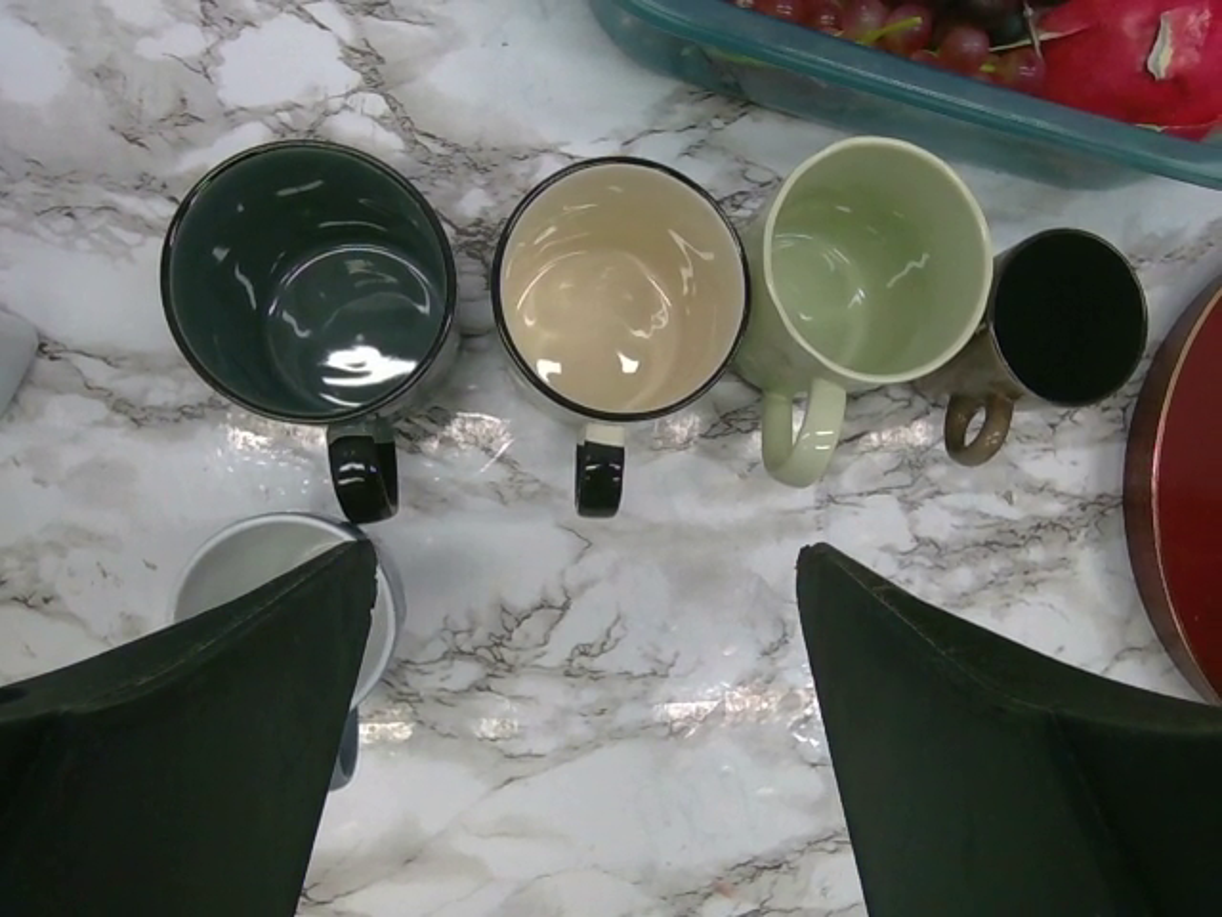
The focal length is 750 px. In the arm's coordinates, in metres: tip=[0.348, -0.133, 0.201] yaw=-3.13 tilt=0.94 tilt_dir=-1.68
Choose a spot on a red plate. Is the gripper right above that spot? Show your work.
Red plate: pixel (1173, 463)
Where the gripper would land: (535, 533)
Error right in the image ≈ 0.320 m
Error up in the image ≈ 0.031 m
Image right, in the arm's axes = (cos(yaw), sin(yaw)) = (cos(-3.13), sin(-3.13)) = (-1.000, -0.012)
Image up, in the arm's axes = (-sin(yaw), cos(yaw)) = (0.012, -1.000)
Move = error right × image right + error up × image up = 0.320 × (-1.000, -0.012) + 0.031 × (0.012, -1.000) = (-0.320, -0.035) m
Goal = tip + move = (0.348, -0.133) + (-0.320, -0.035) = (0.028, -0.168) m
Length of the move = √((-0.320)² + (-0.035)²) = 0.322 m
Lined up (within 0.02 m)? 0.322 ≥ 0.02, so no
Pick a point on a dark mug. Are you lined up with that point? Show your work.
Dark mug: pixel (312, 285)
Where the gripper would land: (535, 533)
Error right in the image ≈ -0.093 m
Error up in the image ≈ 0.104 m
Image right, in the arm's axes = (cos(yaw), sin(yaw)) = (cos(-3.13), sin(-3.13)) = (-1.000, -0.012)
Image up, in the arm's axes = (-sin(yaw), cos(yaw)) = (0.012, -1.000)
Move = error right × image right + error up × image up = -0.093 × (-1.000, -0.012) + 0.104 × (0.012, -1.000) = (0.094, -0.103) m
Goal = tip + move = (0.348, -0.133) + (0.094, -0.103) = (0.442, -0.236) m
Length of the move = √(0.094² + (-0.103)²) = 0.139 m
Lined up (within 0.02 m)? 0.139 ≥ 0.02, so no
